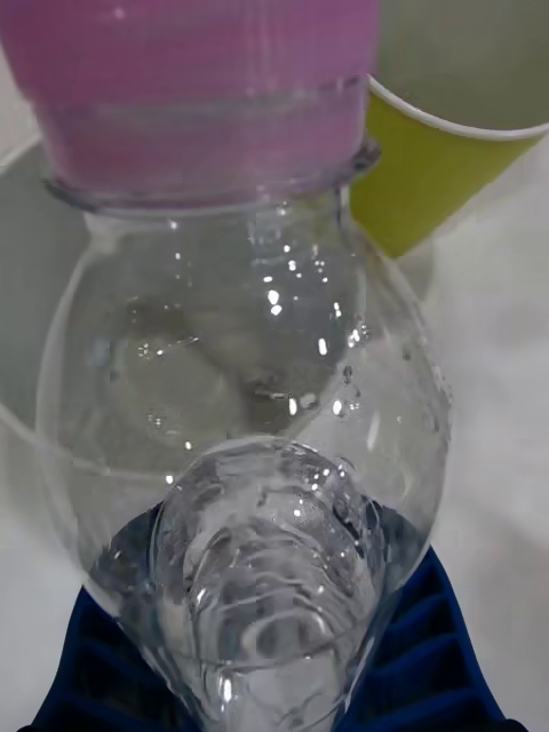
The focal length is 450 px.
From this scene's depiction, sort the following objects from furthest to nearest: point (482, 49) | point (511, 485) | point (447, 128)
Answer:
point (511, 485) → point (482, 49) → point (447, 128)

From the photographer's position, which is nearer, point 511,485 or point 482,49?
point 482,49

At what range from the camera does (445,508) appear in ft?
1.456

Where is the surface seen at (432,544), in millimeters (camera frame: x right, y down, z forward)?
(155, 171, 433)

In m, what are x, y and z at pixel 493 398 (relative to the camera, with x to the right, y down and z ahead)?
(0.234, 0.032, 0.474)

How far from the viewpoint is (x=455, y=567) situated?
43.3 centimetres

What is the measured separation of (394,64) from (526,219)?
24.2 centimetres

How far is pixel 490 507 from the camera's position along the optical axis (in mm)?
449

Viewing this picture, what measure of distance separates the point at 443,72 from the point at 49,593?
579 millimetres

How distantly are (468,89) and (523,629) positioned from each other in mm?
504

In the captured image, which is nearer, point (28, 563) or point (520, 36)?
point (520, 36)

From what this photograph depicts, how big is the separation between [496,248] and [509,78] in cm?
19.5

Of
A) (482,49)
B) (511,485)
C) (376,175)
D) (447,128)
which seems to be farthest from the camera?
(511,485)

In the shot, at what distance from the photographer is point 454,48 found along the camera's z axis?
38.4 cm

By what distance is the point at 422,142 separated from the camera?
0.275 meters

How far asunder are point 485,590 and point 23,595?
0.425 metres

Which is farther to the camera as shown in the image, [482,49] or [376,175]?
[482,49]

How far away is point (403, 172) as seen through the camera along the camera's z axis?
0.313m

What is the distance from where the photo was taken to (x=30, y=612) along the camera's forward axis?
383 mm

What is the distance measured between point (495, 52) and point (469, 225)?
0.183 m

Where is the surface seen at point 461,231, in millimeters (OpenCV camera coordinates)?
(216, -157, 512)

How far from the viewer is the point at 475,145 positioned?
276 mm

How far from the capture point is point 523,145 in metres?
0.291
